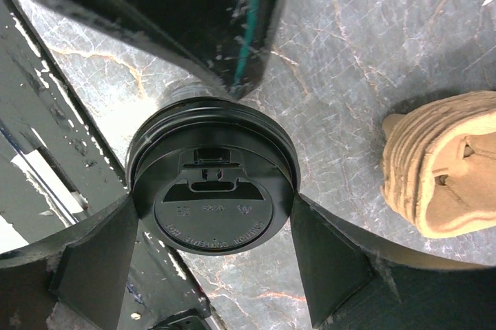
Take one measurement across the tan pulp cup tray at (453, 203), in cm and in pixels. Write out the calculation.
True size ≈ 11.1 cm
Edge pixels: (446, 98), (446, 236)
Apparent size = 236 − 98 = 138 px
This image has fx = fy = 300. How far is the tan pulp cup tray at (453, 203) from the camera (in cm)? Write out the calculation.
Depth = focal length × true size / apparent size = 300 × 11.1 / 138 = 24.1 cm
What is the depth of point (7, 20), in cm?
20.2
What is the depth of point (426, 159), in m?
0.204
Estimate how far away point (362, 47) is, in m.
0.243
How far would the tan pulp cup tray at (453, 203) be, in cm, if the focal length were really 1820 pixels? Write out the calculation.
Depth = focal length × true size / apparent size = 1820 × 11.1 / 138 = 146.4 cm
